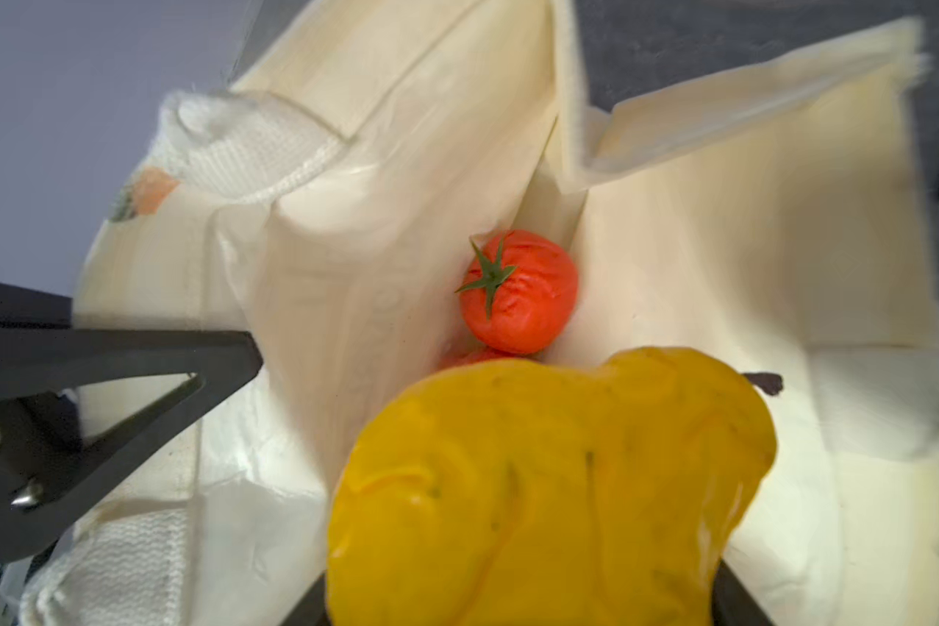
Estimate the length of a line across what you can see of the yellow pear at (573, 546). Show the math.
True size ≈ 5.4 cm
Edges: (329, 546), (723, 546)
Apparent size = 723 - 329 = 394 px
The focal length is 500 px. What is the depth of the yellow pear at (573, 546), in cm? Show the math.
Distance from the camera = focal length · true size / apparent size = 500 · 5.4 / 394 = 6.9 cm
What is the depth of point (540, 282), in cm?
30.6
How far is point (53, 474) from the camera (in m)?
0.147
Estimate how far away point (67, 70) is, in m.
0.440
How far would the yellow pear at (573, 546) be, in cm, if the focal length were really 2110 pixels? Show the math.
Distance from the camera = focal length · true size / apparent size = 2110 · 5.4 / 394 = 28.9 cm
